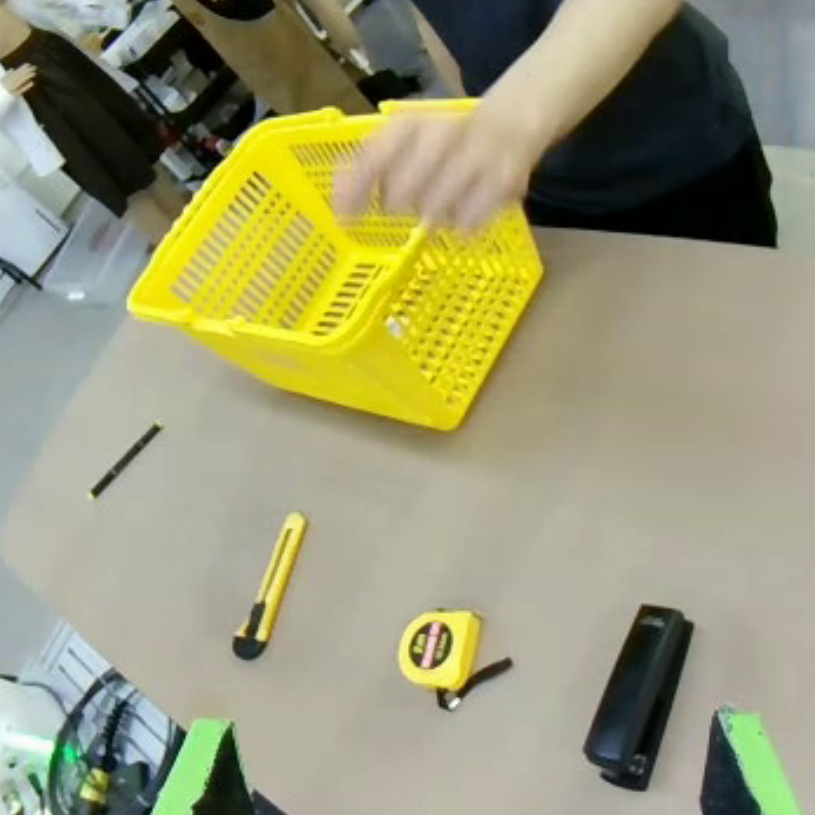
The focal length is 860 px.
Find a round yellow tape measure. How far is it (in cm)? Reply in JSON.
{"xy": [435, 654], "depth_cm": 63.5}
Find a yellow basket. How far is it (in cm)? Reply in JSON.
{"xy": [384, 313], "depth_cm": 60.5}
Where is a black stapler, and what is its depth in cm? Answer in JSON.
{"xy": [630, 722], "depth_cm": 50.6}
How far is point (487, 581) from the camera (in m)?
0.667
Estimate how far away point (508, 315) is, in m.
0.758
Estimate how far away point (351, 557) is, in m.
0.747
